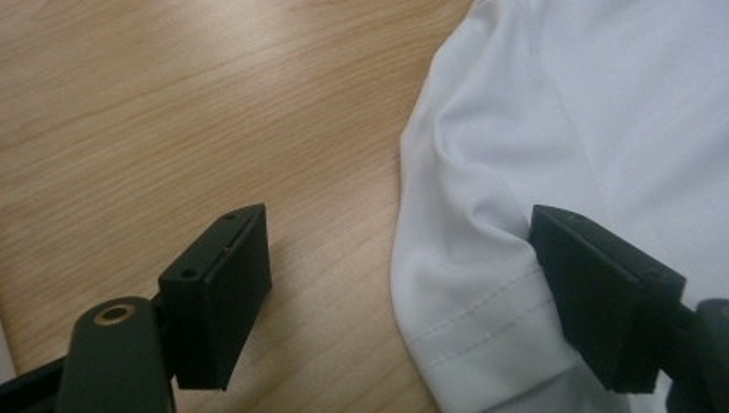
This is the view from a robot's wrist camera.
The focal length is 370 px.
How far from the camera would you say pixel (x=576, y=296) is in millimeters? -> Approximately 73 mm.
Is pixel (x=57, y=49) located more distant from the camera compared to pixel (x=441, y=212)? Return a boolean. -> true
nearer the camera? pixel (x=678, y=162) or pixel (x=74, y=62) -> I'd say pixel (x=678, y=162).
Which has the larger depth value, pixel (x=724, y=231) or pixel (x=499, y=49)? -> Pixel (x=499, y=49) is deeper.
